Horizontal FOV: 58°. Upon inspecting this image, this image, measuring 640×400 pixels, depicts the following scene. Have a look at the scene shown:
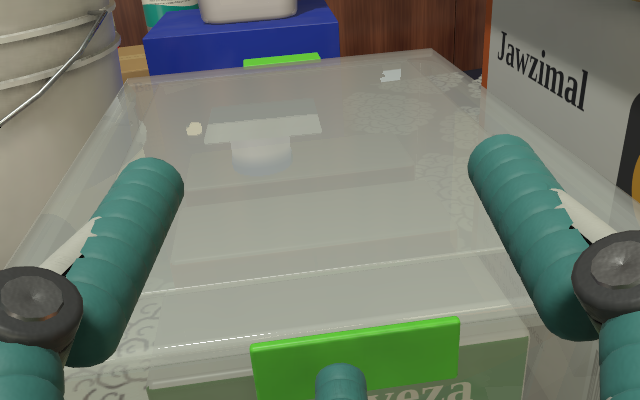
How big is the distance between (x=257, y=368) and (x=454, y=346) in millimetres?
66

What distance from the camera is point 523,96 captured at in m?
0.447

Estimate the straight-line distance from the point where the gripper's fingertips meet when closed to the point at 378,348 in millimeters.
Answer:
71

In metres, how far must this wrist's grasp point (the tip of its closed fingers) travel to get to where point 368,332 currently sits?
0.066

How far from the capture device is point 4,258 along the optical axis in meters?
0.508

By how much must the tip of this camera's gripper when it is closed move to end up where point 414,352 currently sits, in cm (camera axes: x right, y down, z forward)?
(2.9, 3.5, 6.4)

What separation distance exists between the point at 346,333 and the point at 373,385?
2.4 centimetres

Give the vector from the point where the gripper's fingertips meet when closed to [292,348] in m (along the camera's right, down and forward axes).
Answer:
(-0.011, 0.031, 0.057)

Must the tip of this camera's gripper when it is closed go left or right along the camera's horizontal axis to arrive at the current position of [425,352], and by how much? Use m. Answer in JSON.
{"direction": "right", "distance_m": 0.033}

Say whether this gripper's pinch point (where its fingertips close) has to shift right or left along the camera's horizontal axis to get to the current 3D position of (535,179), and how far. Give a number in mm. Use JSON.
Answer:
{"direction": "right", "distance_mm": 36}

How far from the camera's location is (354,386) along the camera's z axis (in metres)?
0.148

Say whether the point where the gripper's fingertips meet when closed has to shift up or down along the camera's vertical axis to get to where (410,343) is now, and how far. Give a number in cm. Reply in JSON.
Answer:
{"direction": "down", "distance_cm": 3.1}

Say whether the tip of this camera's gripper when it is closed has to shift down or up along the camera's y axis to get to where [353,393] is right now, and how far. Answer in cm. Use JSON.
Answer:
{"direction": "down", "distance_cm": 3.3}

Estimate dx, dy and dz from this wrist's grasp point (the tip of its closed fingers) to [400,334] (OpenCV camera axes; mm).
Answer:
(24, 28, 60)

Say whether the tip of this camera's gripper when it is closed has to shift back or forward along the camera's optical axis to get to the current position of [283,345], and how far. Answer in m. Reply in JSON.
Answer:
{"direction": "forward", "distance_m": 0.056}

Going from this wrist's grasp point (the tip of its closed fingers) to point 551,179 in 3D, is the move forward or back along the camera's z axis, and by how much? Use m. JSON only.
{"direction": "back", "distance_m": 0.026}

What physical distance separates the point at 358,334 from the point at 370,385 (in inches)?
0.89

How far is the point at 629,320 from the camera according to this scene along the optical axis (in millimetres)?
71

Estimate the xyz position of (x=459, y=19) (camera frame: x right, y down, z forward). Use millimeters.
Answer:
(484, -626, 2000)

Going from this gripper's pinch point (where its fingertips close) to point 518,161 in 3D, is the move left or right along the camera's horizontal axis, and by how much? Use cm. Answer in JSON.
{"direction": "right", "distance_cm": 3.5}
